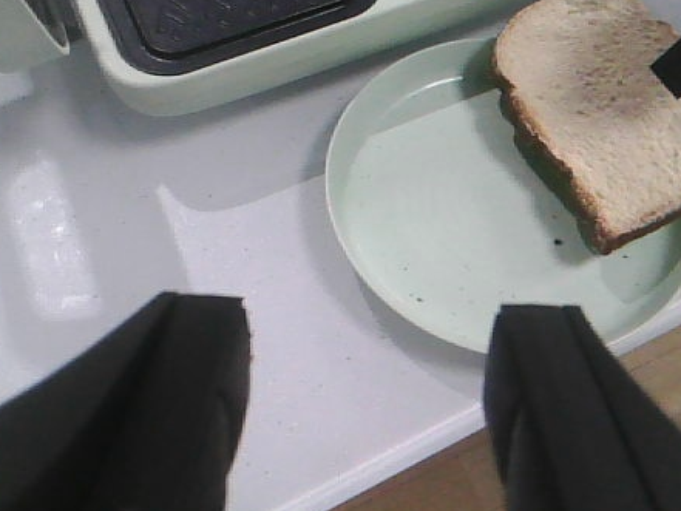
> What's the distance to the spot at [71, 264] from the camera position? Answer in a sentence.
The camera is 375 millimeters from the spot at [71, 264].
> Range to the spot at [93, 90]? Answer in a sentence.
That's 422 millimeters.
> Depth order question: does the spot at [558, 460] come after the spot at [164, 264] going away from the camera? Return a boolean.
False
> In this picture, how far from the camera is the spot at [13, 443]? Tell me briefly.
78 millimeters.
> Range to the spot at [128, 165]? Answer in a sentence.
It's 400 millimeters away.
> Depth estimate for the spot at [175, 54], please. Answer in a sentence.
The depth is 361 millimeters.
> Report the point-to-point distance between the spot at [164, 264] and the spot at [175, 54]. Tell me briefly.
Approximately 102 millimeters.
